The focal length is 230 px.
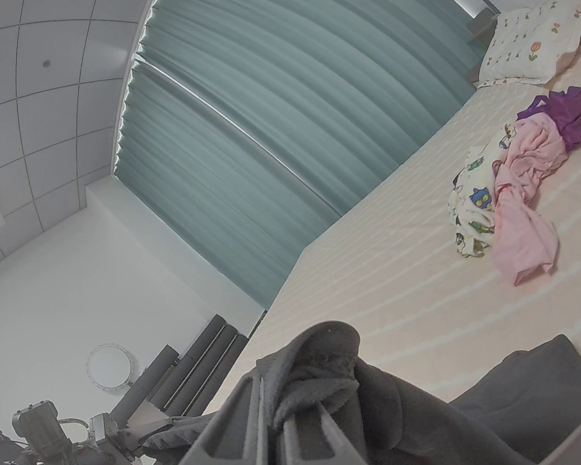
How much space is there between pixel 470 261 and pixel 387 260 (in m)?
0.28

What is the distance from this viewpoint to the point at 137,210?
2541mm

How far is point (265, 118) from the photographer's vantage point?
1691mm

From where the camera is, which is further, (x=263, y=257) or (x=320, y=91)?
(x=263, y=257)

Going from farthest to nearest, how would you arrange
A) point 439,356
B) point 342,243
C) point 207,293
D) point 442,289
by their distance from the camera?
point 207,293 → point 342,243 → point 442,289 → point 439,356

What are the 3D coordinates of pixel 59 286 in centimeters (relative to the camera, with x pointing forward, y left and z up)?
(168.5, 251.1, -53.6)

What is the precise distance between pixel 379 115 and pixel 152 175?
7.867 ft

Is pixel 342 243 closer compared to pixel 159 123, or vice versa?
pixel 342 243

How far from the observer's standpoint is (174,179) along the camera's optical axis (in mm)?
2291

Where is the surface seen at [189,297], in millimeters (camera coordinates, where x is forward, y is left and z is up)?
(2434, 1185, -748)

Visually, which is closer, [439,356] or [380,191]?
[439,356]

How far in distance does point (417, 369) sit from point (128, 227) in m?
2.96

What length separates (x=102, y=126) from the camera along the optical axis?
76.26 inches

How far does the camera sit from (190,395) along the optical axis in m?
1.72

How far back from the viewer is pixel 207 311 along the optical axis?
246.8 centimetres

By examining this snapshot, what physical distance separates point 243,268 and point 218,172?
1167 mm

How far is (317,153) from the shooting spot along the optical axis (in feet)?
5.60

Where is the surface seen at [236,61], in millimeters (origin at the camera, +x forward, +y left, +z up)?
(1510, 379, 1325)

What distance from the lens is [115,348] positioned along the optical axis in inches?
68.28

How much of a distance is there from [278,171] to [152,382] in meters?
2.23

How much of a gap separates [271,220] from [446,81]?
69.85 inches

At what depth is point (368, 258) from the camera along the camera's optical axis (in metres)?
0.75

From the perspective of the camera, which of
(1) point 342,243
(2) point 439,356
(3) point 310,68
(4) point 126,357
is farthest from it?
(4) point 126,357
